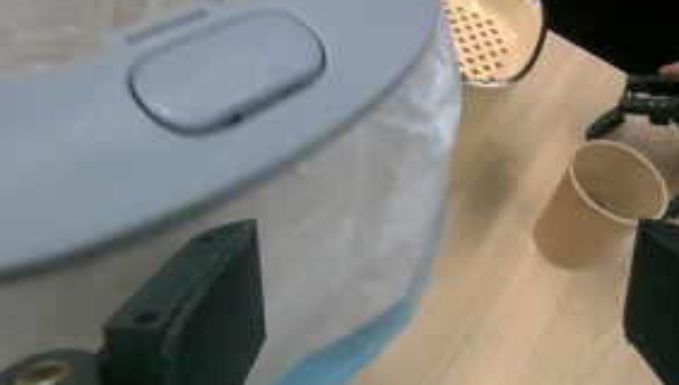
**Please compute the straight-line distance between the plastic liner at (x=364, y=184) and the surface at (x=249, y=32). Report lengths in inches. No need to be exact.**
Roughly 2 inches.

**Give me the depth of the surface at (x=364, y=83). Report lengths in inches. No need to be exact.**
Around 5 inches.

